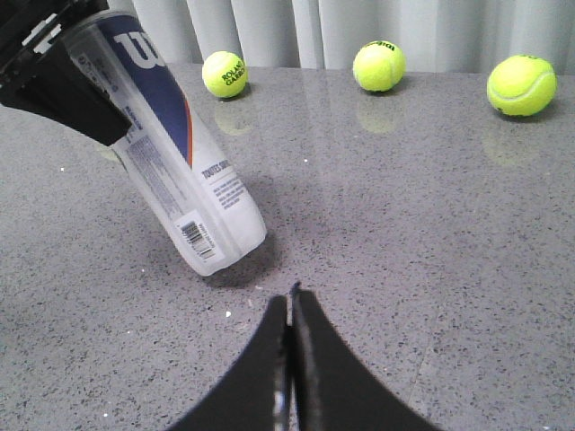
Between the surface at (374, 23) and the surface at (567, 356), the one that lies farther from the camera is the surface at (374, 23).
The photo places the surface at (443, 296) at a depth of 0.33 m.
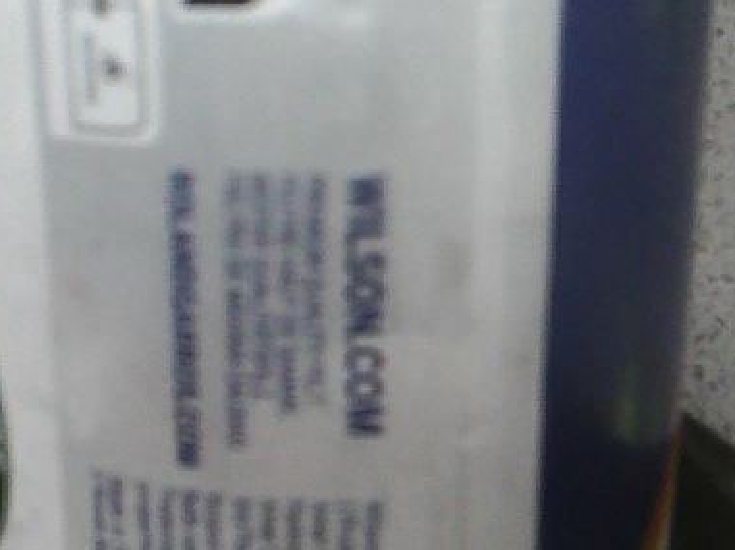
The photo places the surface at (575, 410) at a depth of 0.07 m.
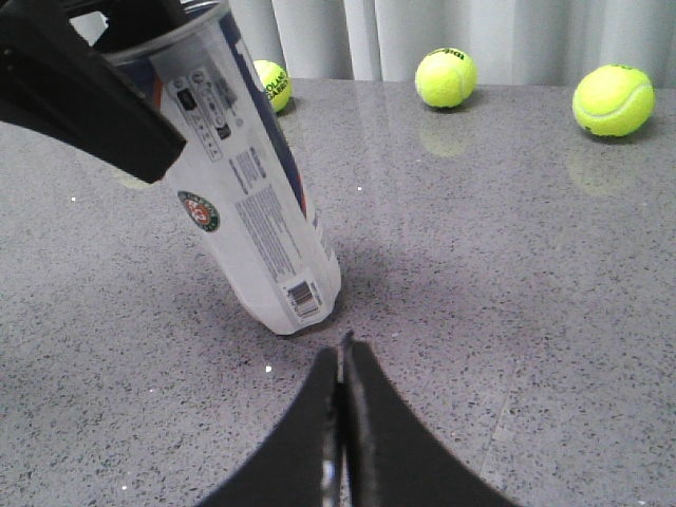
The photo places the surface at (305, 280) at a depth of 0.32 m.
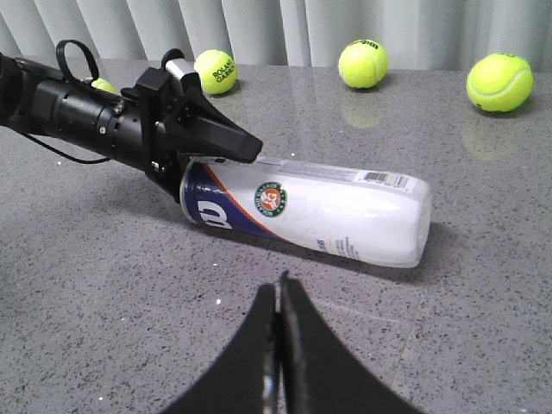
The photo places the surface at (165, 187) at a depth of 0.38 m.
